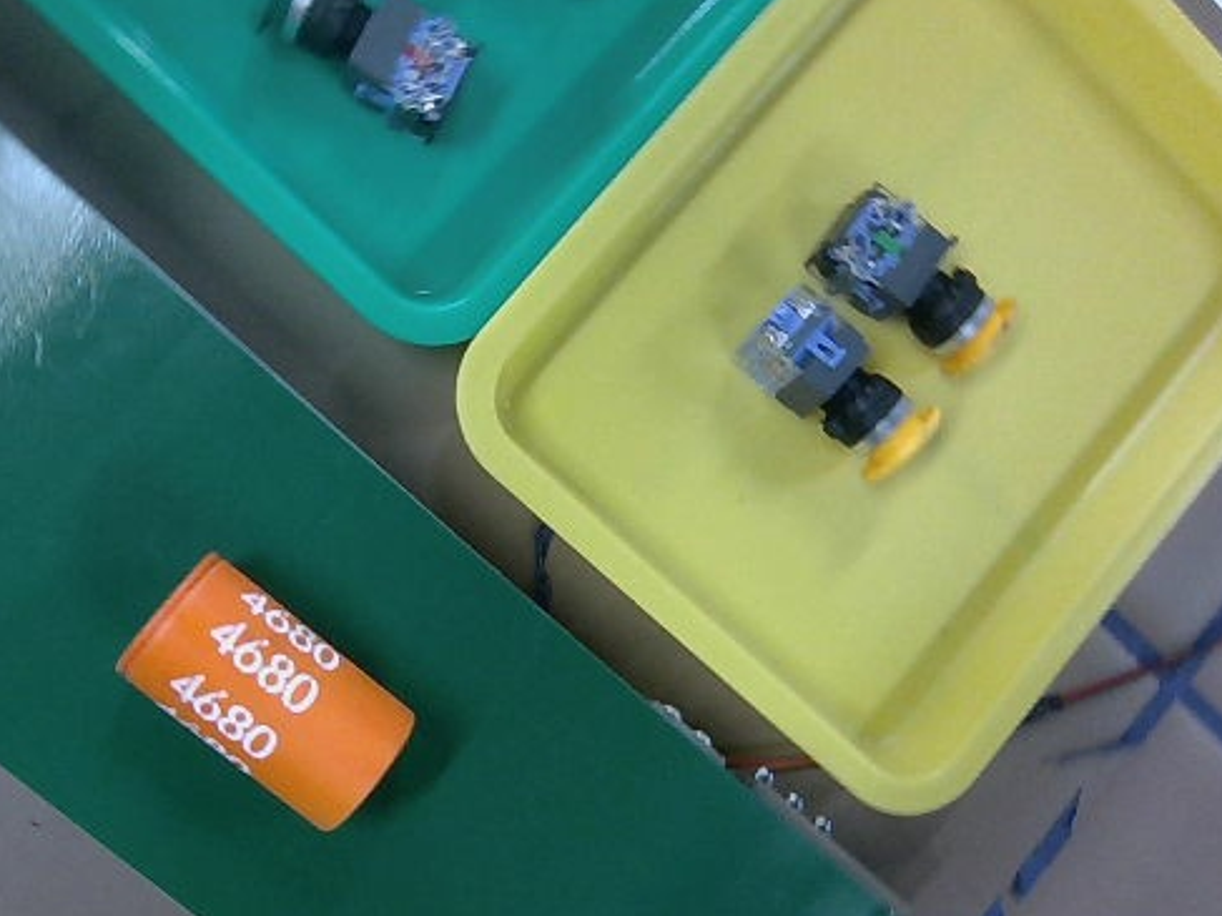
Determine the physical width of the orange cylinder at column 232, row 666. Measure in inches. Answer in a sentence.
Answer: The orange cylinder at column 232, row 666 measures 1.8 in across.
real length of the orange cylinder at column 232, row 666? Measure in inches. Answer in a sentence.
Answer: The true length of the orange cylinder at column 232, row 666, not its pixel size, is 3.3 in.
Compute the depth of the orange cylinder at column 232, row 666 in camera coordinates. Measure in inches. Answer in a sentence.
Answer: From where the picture was taken, the orange cylinder at column 232, row 666 is about 13.6 in away.
